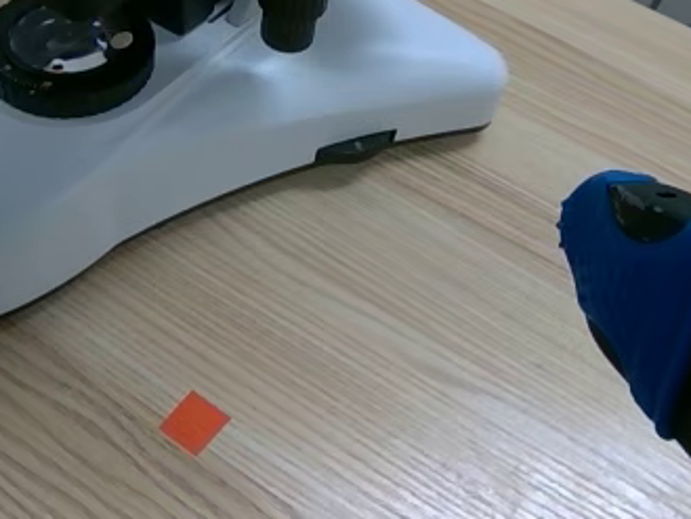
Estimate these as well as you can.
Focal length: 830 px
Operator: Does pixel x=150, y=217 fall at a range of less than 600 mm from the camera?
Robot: Yep
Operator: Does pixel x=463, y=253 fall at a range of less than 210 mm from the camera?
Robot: Nope
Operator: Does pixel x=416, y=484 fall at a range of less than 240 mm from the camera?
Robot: Nope
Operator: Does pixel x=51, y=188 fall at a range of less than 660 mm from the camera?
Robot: Yep
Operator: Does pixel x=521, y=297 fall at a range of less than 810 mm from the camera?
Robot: Yep
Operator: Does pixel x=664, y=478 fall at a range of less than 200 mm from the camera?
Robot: Nope
